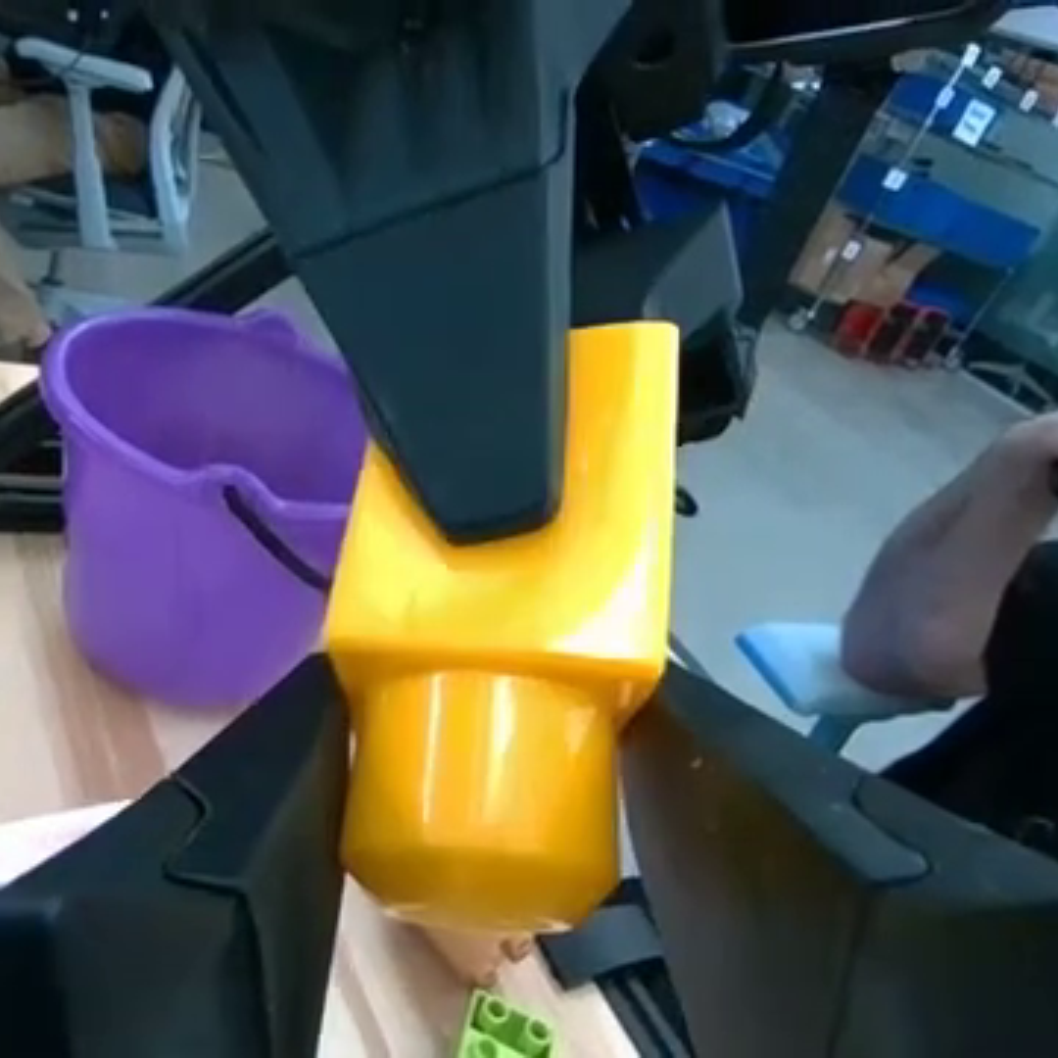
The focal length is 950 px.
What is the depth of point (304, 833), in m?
0.077
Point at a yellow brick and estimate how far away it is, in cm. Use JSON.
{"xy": [506, 662], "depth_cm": 9.2}
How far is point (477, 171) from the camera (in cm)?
9.9
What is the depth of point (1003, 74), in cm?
469.9
